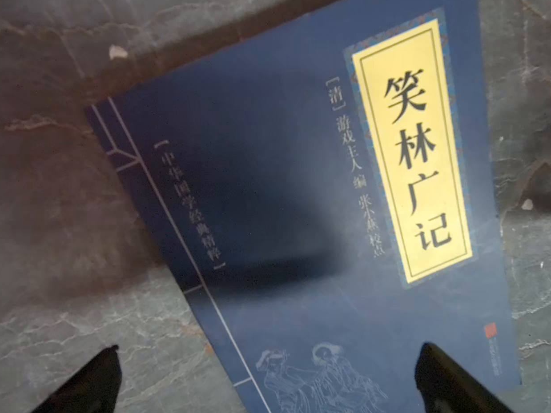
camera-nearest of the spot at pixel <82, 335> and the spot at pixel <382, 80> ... the spot at pixel <382, 80>
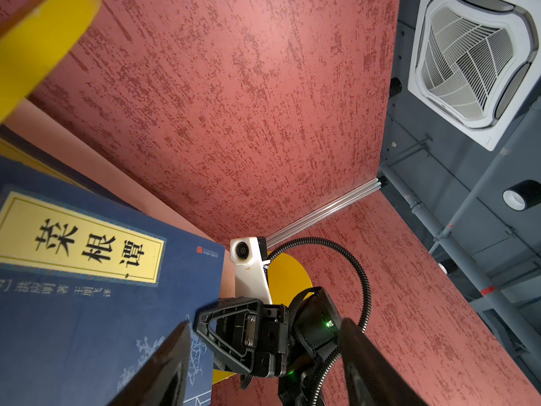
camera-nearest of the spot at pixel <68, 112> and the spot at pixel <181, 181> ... the spot at pixel <68, 112>
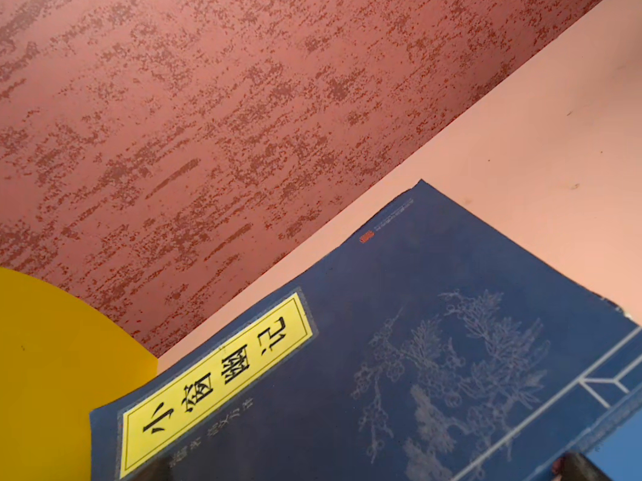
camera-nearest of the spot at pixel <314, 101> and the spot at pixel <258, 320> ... the spot at pixel <258, 320>
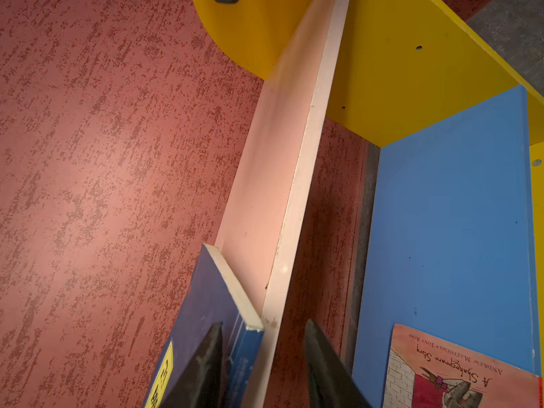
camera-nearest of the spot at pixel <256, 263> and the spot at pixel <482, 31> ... the spot at pixel <256, 263>
